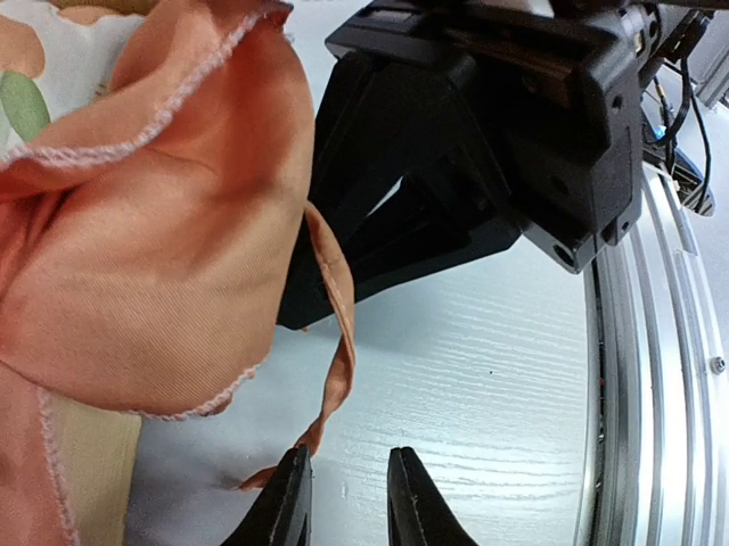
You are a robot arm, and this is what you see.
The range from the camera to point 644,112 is 29.6 centimetres.
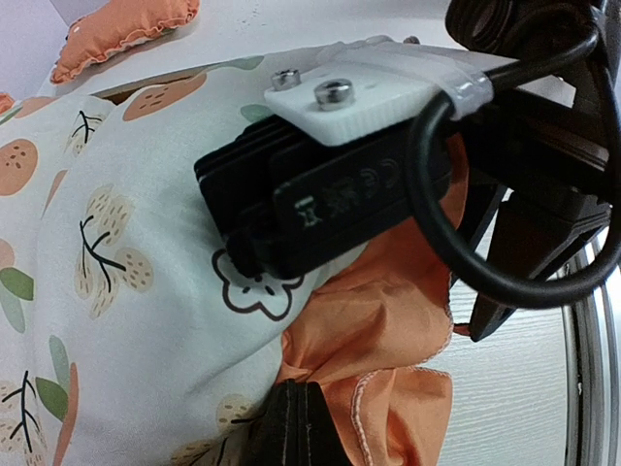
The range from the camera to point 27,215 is 12.2 centimetres.
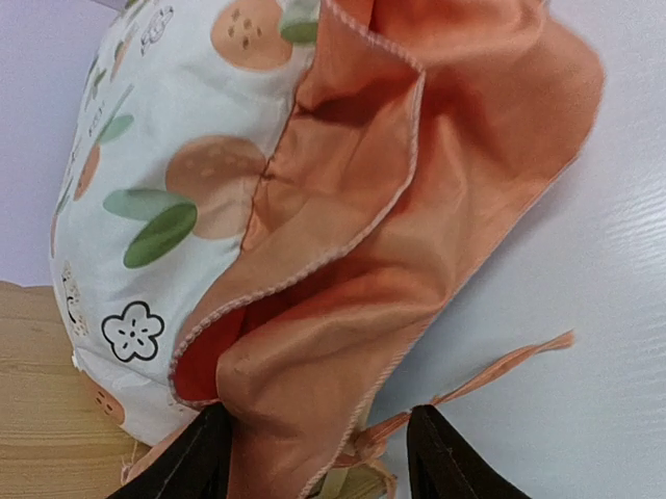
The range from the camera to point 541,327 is 15.8 centimetres.
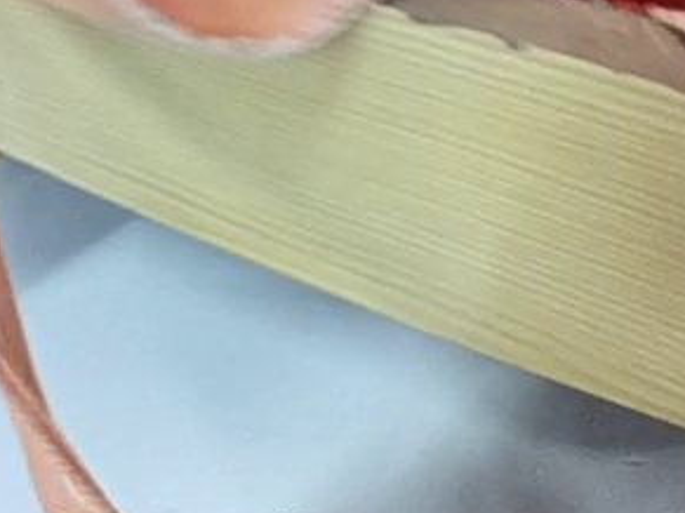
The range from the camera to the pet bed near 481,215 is 7.7 centimetres.
